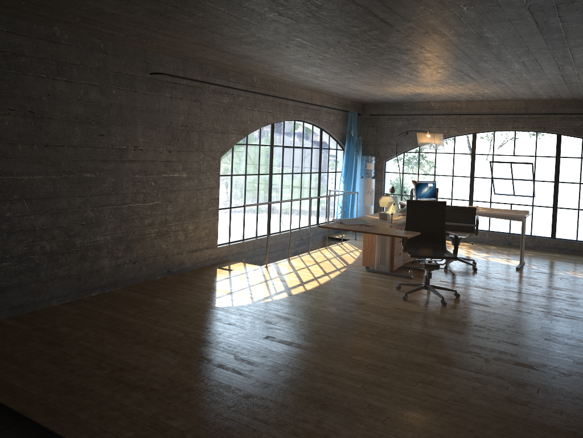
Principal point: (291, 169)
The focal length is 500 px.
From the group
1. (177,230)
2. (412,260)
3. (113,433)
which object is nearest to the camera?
(113,433)

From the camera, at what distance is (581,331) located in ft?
14.7

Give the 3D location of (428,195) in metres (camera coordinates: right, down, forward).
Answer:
(2.11, 0.40, 7.73)

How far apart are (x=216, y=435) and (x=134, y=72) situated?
3780 mm

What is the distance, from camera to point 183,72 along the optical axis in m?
5.86

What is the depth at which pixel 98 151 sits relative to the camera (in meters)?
4.93

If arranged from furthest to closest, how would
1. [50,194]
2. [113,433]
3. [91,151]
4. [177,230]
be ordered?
[177,230] > [91,151] > [50,194] > [113,433]

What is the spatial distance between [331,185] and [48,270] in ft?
110

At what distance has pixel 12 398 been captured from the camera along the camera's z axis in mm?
2914

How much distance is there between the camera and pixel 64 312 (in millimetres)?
4426

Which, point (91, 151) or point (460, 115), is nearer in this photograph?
point (91, 151)

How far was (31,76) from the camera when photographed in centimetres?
433

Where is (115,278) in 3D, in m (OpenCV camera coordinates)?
(-1.82, 1.11, 5.19)

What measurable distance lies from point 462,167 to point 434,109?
14749 mm

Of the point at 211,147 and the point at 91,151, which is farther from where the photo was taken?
the point at 211,147

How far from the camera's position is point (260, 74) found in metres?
6.77

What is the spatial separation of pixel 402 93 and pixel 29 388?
22.2 ft

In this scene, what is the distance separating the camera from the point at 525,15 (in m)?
3.54

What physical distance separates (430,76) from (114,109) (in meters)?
3.83

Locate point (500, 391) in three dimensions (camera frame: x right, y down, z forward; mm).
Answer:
(1352, 1429, 3248)

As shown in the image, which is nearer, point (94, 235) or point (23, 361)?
point (23, 361)

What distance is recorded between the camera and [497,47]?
4.59 meters

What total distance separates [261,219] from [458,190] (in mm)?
8994
